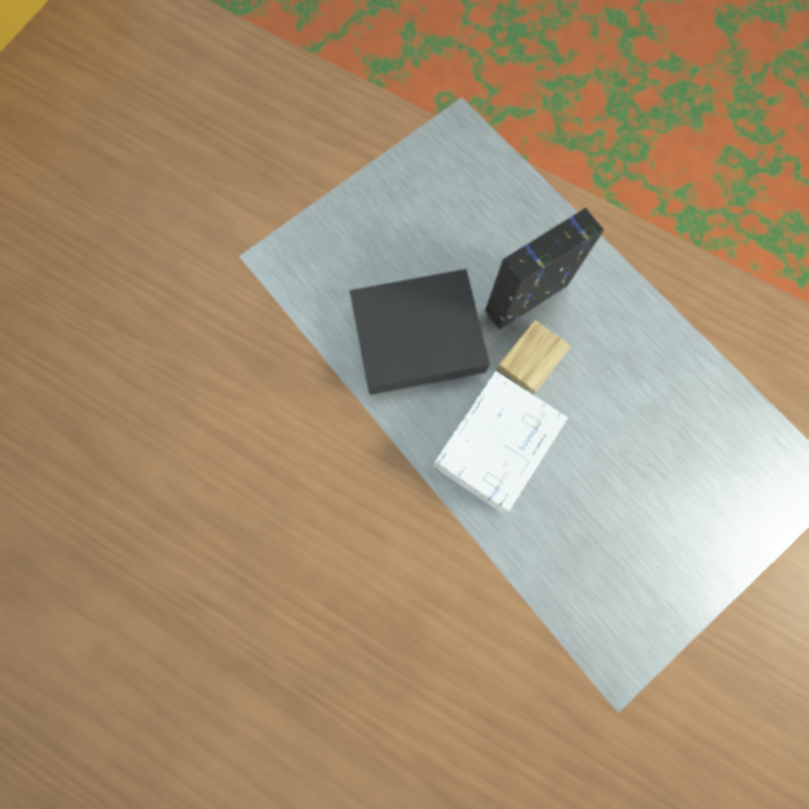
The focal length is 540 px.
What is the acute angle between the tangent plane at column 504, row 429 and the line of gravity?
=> 90°
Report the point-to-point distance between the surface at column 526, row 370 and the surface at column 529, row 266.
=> 5.0 inches
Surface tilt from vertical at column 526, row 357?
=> 90°
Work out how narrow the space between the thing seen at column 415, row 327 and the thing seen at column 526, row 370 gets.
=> 0.5 inches
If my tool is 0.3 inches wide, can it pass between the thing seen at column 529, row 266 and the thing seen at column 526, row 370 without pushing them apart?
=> yes
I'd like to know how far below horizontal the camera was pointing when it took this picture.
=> 77°
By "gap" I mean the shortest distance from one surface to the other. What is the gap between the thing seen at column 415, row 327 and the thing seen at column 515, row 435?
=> 0.4 inches
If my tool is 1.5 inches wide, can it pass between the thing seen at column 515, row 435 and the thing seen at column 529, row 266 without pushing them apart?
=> yes
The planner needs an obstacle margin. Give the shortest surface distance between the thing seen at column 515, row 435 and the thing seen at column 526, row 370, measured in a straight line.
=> 0.6 inches
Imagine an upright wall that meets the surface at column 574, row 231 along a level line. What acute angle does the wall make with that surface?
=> 90°
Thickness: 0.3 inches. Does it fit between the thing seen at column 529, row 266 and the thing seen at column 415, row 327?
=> yes
